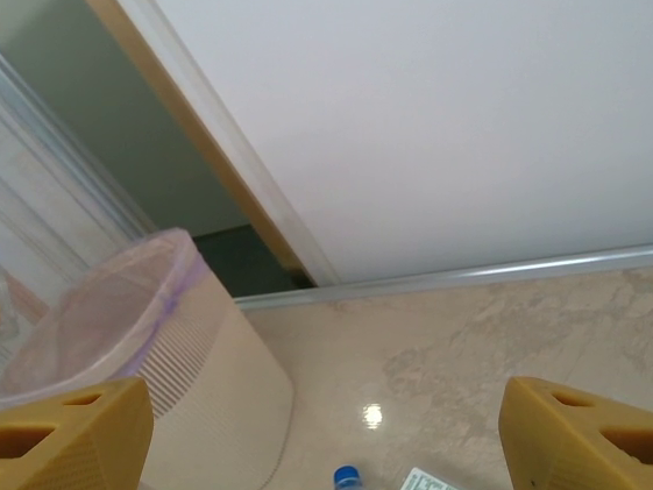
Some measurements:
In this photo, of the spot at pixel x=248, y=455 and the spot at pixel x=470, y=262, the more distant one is the spot at pixel x=470, y=262.
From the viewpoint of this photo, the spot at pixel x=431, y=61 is 59.3 centimetres away.
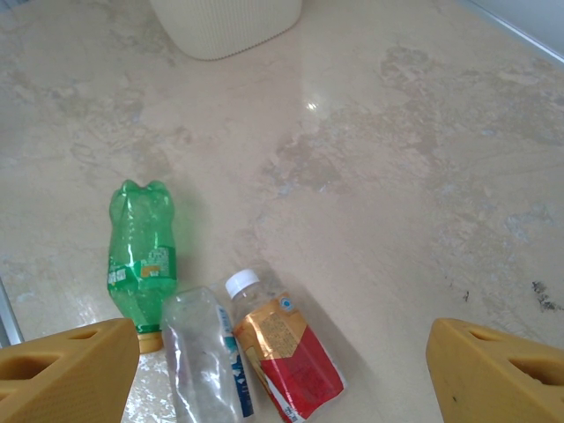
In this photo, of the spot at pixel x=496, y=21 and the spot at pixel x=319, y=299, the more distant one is the spot at pixel x=496, y=21.
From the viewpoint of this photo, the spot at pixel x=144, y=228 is 32.7 centimetres away.
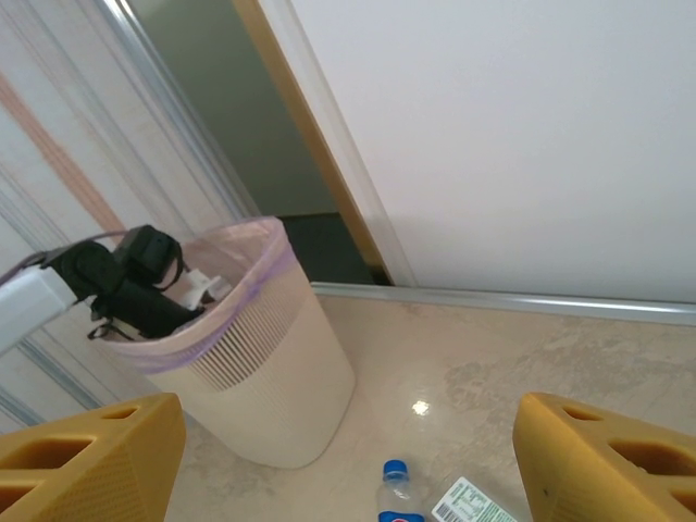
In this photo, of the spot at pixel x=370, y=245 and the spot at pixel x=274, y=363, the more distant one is the spot at pixel x=370, y=245.
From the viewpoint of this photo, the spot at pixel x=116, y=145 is 78.2 centimetres away.
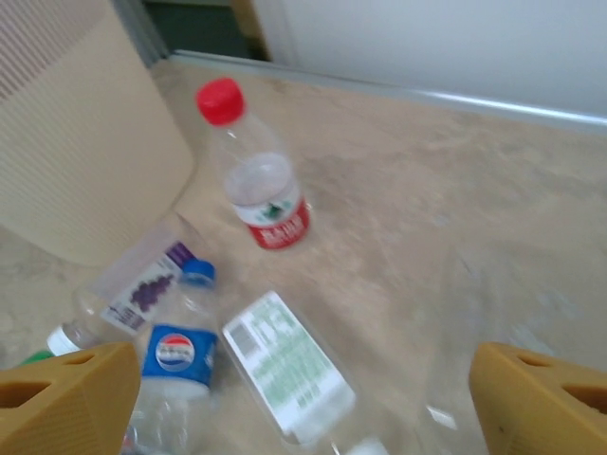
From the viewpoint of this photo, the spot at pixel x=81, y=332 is 32.5 centimetres away.
